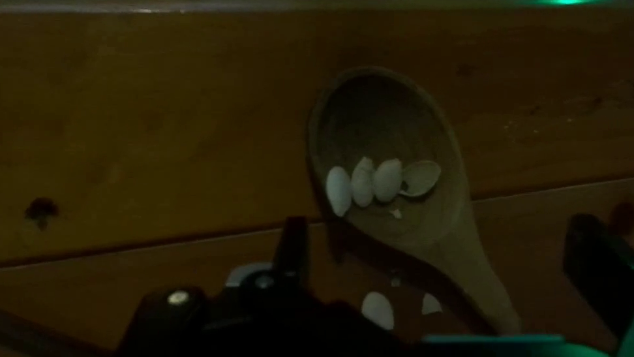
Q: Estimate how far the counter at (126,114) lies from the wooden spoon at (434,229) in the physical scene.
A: My estimate is 120 mm.
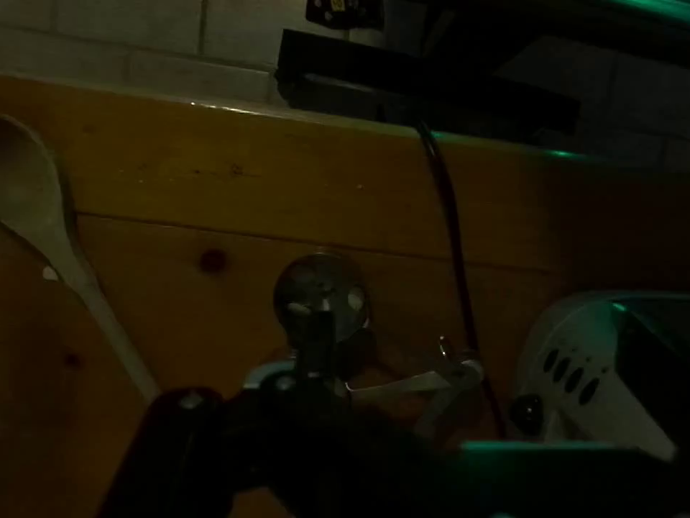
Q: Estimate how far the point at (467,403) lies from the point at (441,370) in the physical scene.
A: My estimate is 58 mm.
